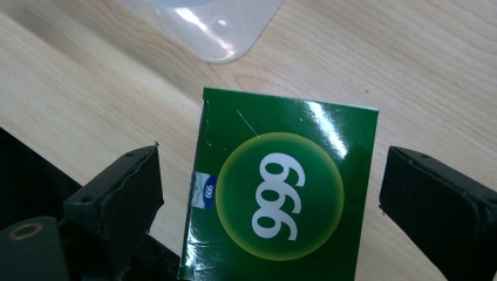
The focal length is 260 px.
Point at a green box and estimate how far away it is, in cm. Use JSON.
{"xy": [280, 178], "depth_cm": 10.4}
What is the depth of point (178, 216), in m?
0.189
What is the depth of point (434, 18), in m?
0.176
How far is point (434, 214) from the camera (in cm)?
7.2
